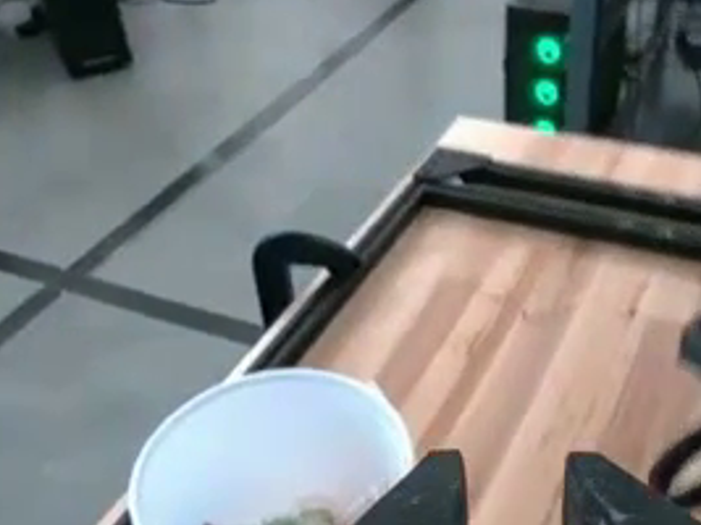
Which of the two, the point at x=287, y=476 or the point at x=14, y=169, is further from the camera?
the point at x=14, y=169
